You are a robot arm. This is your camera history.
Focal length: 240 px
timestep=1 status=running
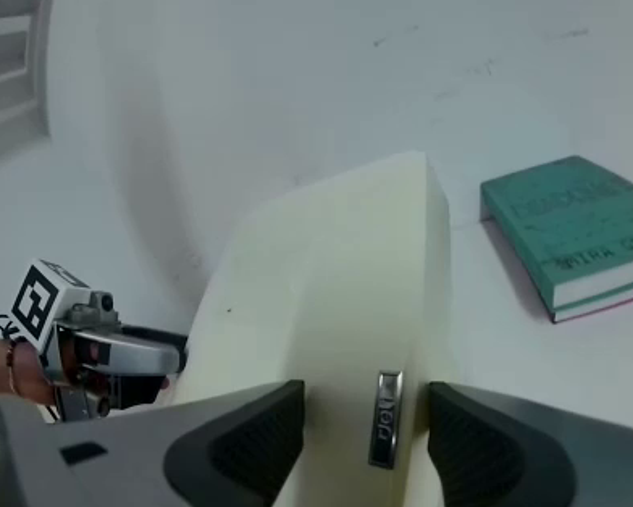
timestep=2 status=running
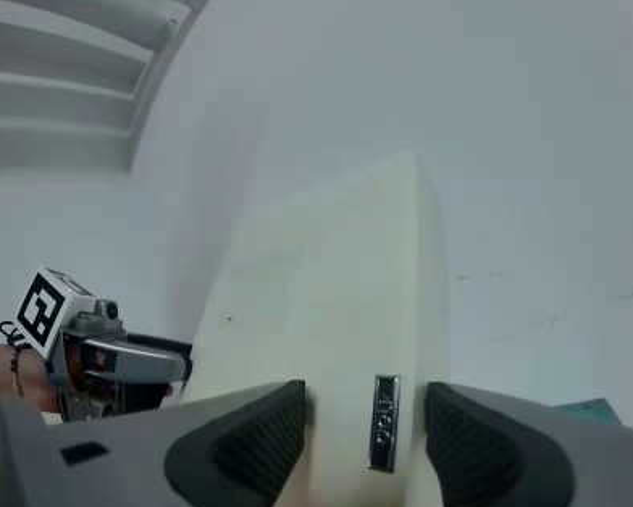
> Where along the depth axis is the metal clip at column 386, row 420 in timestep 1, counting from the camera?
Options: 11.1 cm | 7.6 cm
7.6 cm
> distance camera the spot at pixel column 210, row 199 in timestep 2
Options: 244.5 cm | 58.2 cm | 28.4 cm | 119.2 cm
58.2 cm
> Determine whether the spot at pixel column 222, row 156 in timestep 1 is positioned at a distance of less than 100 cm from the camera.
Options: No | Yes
Yes
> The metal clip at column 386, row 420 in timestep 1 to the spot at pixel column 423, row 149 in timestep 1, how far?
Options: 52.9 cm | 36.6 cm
36.6 cm
